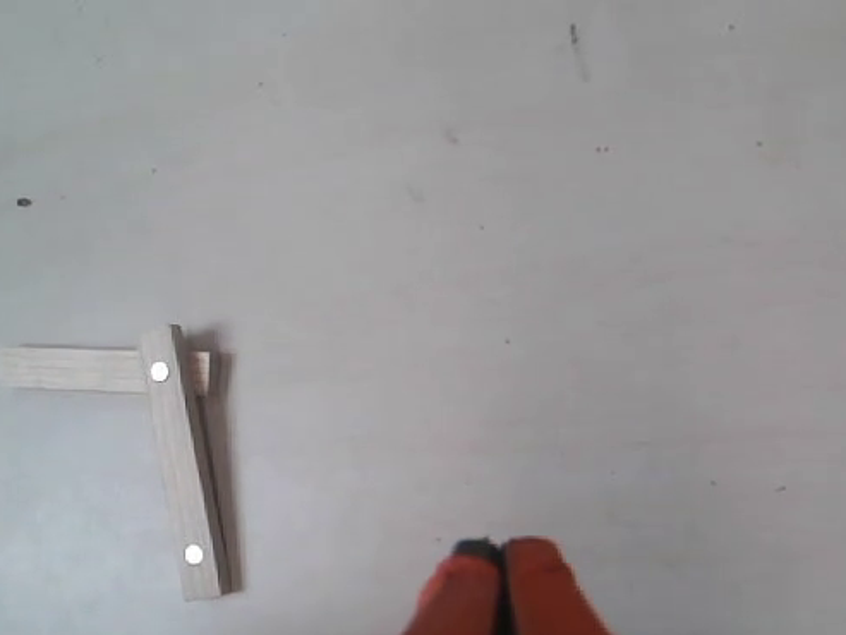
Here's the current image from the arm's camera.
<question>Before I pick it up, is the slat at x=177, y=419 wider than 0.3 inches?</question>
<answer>yep</answer>
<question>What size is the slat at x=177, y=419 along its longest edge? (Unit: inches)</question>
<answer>4.3 inches</answer>
